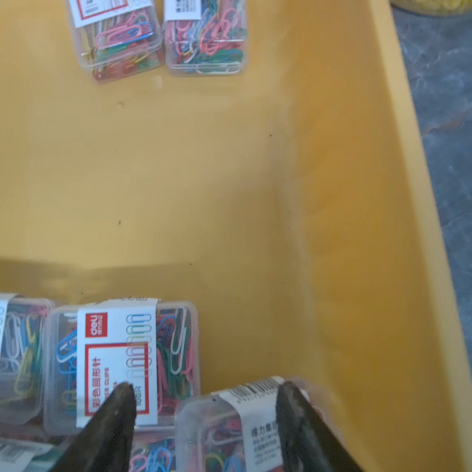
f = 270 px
Sideways and up-down adjustment to point the claw at the yellow tray at pixel (242, 194)?
A) right by 2.1 cm and down by 3.9 cm
B) left by 2.1 cm and down by 3.9 cm
C) right by 2.1 cm and up by 3.9 cm
D) left by 2.1 cm and up by 3.9 cm
=> C
How far does the hand need to go straight ahead to be even with the yellow tray at pixel (242, 194)?
A) 9.5 cm
B) 6.1 cm
C) 14.7 cm
D) 3.9 cm
=> A
